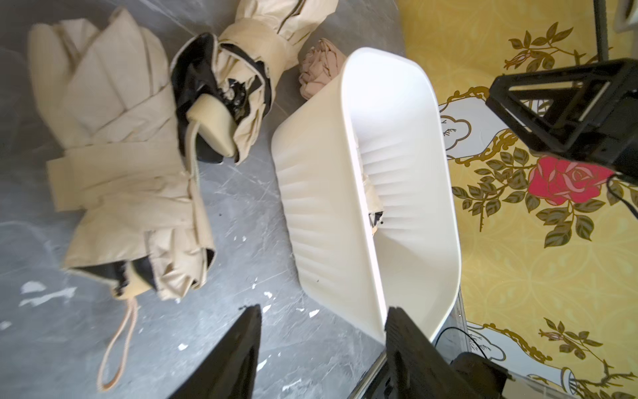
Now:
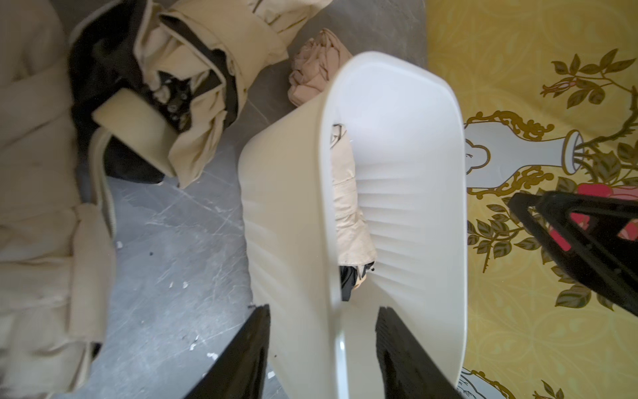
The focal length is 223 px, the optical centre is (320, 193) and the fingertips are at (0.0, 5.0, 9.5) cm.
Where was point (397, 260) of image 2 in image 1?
[400, 211]
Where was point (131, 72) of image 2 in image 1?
[211, 81]
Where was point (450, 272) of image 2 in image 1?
[441, 209]
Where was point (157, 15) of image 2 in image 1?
[219, 44]
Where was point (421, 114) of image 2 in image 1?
[402, 89]
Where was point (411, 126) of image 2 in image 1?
[396, 100]
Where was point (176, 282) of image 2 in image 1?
[238, 236]
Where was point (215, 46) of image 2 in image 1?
[257, 59]
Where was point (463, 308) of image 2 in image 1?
[456, 239]
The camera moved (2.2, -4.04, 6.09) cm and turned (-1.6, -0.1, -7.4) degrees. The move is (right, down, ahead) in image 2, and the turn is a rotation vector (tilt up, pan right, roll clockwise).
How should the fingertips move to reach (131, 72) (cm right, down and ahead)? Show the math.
In image 1: (211, 81)
Lens distortion: small
Without the rotation = (211, 81) rotated by (1.6, 0.1, 7.4) degrees = (226, 60)
Shift in x = 226 - 131 = 95 px
Pixels from centre = 226 - 320 = -94 px
Depth = (focal length * move right - pixels from centre * move ahead) / shift = (223 * 2.2 - (-94) * 6.09) / 95 = (490.6 - (-572.46)) / 95 = 1063.06 / 95 = 11.2 cm
Right of the camera ~ -9.6 cm
Down from the camera ~ -5.7 cm
Offset = (right, down, depth) - fingertips = (-9.6, -5.7, 11.2) - (0.0, 5.0, 9.5) = (-9.6, -10.7, 1.7) cm
Would the fingertips close on that exact spot? no
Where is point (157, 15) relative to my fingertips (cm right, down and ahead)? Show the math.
In image 1: (219, 44)
Lens distortion: small
Without the rotation = (219, 44) rotated by (1.6, 0.1, 7.4) degrees = (238, 23)
Shift in x = 238 - 157 = 81 px
Pixels from centre = 238 - 320 = -82 px
Depth = (focal length * move right - pixels from centre * move ahead) / shift = (223 * 2.2 - (-82) * 6.09) / 81 = (490.6 - (-499.38)) / 81 = 989.98 / 81 = 12.2 cm
Right of the camera ~ -9.0 cm
Down from the camera ~ -9.2 cm
Offset = (right, down, depth) - fingertips = (-9.0, -9.2, 12.2) - (0.0, 5.0, 9.5) = (-9.0, -14.2, 2.7) cm
Would the fingertips close on that exact spot? no
